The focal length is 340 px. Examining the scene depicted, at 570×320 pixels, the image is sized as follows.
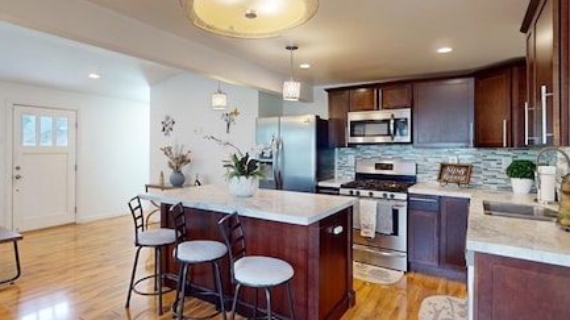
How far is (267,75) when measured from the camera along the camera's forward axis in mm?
4258

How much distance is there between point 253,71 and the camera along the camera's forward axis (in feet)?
13.0

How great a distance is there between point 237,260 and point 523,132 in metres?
3.10

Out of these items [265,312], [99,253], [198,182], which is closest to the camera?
[265,312]

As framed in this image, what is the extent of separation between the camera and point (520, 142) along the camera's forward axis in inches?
140

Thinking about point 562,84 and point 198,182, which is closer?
point 562,84

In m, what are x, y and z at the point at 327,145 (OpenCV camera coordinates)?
(0.56, -0.21, 4.70)

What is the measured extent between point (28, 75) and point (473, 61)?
5779 mm

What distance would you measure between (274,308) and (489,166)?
10.1 ft

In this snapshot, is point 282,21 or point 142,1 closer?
point 282,21

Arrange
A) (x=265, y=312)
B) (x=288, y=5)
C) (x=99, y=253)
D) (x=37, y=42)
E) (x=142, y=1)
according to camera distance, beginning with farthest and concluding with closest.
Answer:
(x=99, y=253)
(x=37, y=42)
(x=265, y=312)
(x=142, y=1)
(x=288, y=5)

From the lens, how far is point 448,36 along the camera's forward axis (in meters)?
2.94

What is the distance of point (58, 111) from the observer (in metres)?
5.64

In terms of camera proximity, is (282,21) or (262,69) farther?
(262,69)

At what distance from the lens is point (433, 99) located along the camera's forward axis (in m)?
4.11

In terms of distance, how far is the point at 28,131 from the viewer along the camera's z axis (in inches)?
208

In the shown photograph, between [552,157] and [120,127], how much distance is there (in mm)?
6786

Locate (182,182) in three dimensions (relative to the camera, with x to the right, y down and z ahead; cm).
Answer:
(-165, 35, 534)

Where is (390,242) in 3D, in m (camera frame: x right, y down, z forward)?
(1.17, 0.92, 3.95)

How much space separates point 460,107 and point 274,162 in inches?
90.5

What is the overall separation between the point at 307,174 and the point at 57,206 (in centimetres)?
446

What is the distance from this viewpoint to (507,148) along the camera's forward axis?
13.1ft

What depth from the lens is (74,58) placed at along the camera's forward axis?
13.1ft
